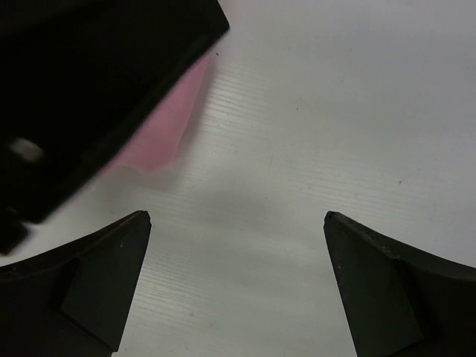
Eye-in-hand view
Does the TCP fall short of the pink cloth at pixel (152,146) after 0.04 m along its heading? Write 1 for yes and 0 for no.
1
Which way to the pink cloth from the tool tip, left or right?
left
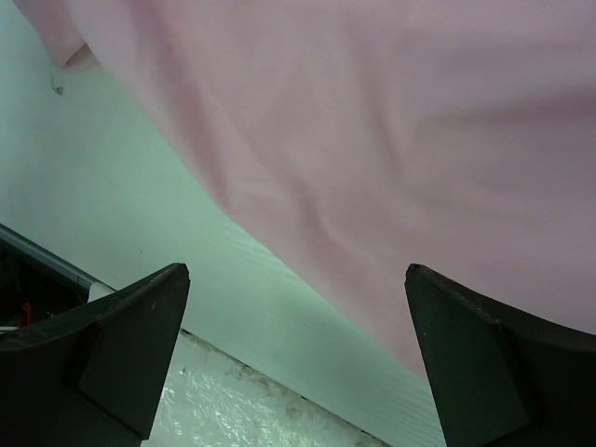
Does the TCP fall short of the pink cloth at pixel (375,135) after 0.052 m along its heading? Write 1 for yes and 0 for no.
1
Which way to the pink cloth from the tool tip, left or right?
right
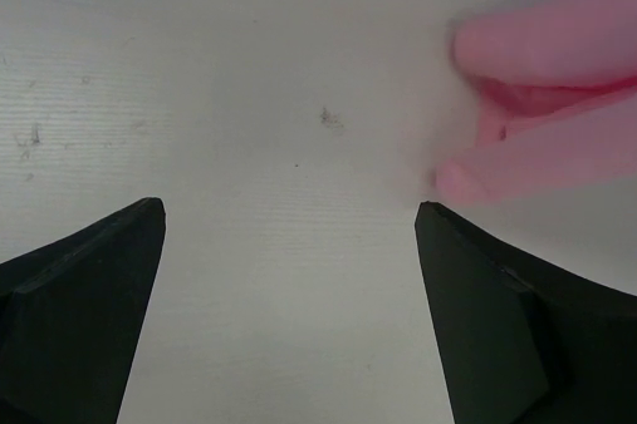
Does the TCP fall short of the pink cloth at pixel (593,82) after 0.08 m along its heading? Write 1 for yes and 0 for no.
1
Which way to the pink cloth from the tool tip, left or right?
right
